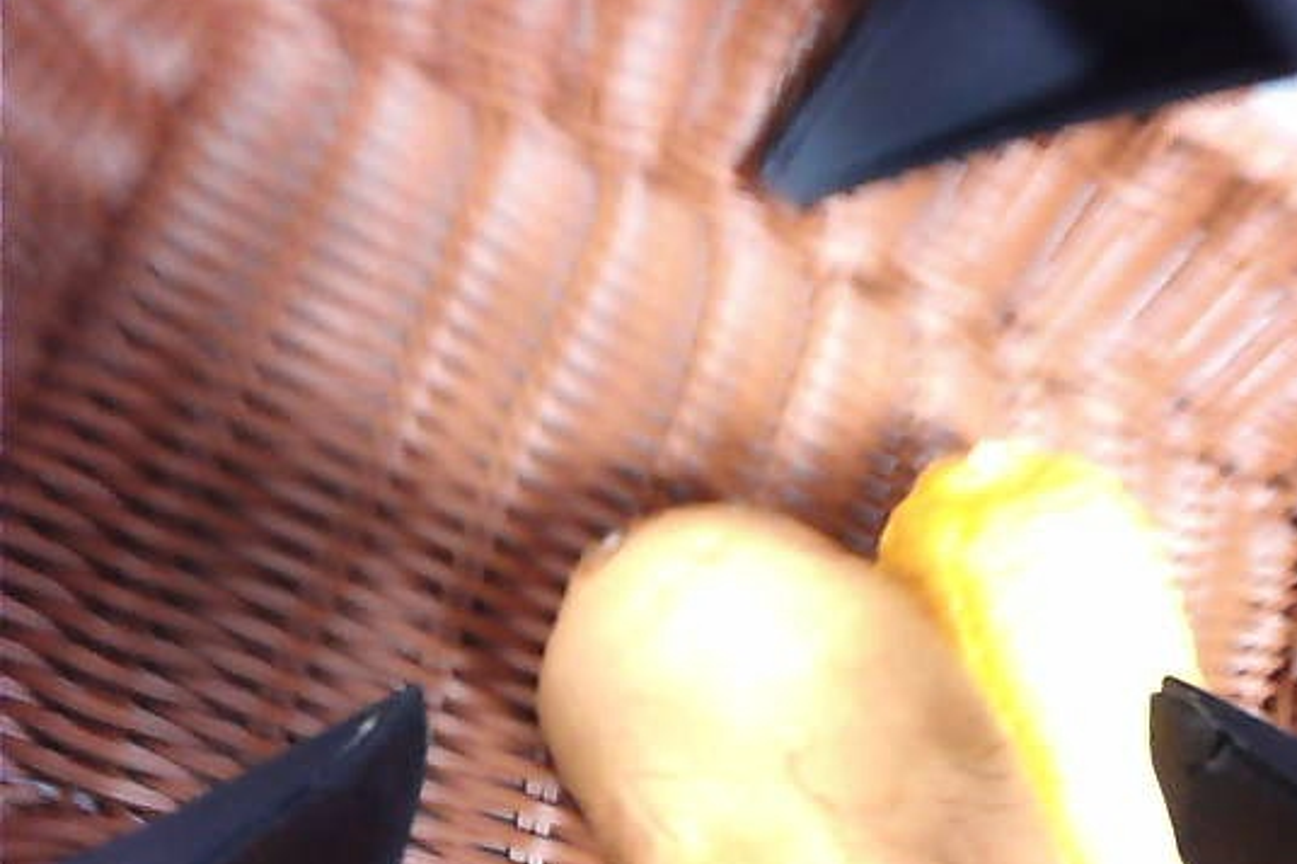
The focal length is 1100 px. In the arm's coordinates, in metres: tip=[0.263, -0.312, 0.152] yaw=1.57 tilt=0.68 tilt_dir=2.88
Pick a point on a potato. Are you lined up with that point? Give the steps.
Potato: at (787, 765)
Going straight down, the gripper lands at: (757, 734)
Offset right in the image ≈ 0.004 m
Offset up in the image ≈ -0.004 m
Image right, in the arm's axes = (cos(yaw), sin(yaw)) = (cos(1.57), sin(1.57)) = (0.001, 1.000)
Image up, in the arm's axes = (-sin(yaw), cos(yaw)) = (-1.000, 0.001)
Move = offset right · image right + offset up · image up = 0.004 · (0.001, 1.000) + (-0.004) · (-1.000, 0.001) = (0.004, 0.004) m
Target = tip + move = (0.263, -0.312) + (0.004, 0.004) = (0.267, -0.308) m
Length of the move = √(0.004² + 0.004²) = 0.006 m
Lined up (within 0.02 m)? 0.006 < 0.02, so yes
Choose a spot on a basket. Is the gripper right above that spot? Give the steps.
Basket: at (405, 286)
Going straight down, the gripper lands at: (757, 734)
Offset right in the image ≈ -0.057 m
Offset up in the image ≈ 0.076 m
Image right, in the arm's axes = (cos(yaw), sin(yaw)) = (cos(1.57), sin(1.57)) = (0.001, 1.000)
Image up, in the arm's axes = (-sin(yaw), cos(yaw)) = (-1.000, 0.001)
Move = offset right · image right + offset up · image up = -0.057 · (0.001, 1.000) + 0.076 · (-1.000, 0.001) = (-0.076, -0.057) m
Target = tip + move = (0.263, -0.312) + (-0.076, -0.057) = (0.187, -0.369) m
Length of the move = √((-0.076)² + (-0.057)²) = 0.095 m
Lined up (within 0.02 m)? 0.095 ≥ 0.02, so no
